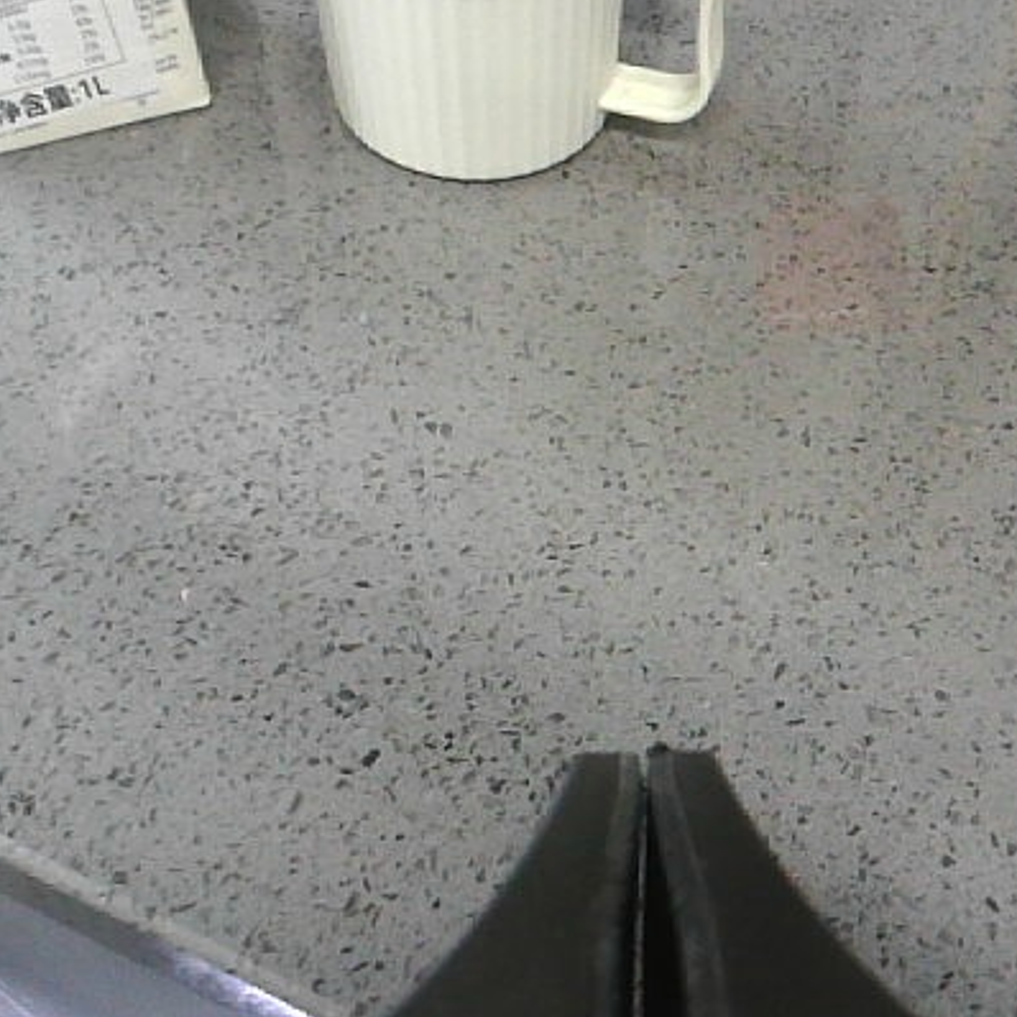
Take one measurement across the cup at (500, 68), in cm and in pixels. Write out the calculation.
Physical size ≈ 9.9 cm
Opposite edges: (328, 68), (719, 68)
Apparent size = 719 - 328 = 391 px
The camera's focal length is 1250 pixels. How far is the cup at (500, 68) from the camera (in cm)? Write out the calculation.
Distance from the camera = focal length · physical size / apparent size = 1250 · 9.9 / 391 = 31.6 cm
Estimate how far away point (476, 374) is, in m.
0.291
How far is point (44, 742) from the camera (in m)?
0.232
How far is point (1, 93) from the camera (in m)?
0.307
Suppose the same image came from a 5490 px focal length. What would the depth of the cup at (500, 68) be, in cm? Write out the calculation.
Distance from the camera = focal length · physical size / apparent size = 5490 · 9.9 / 391 = 139.0 cm
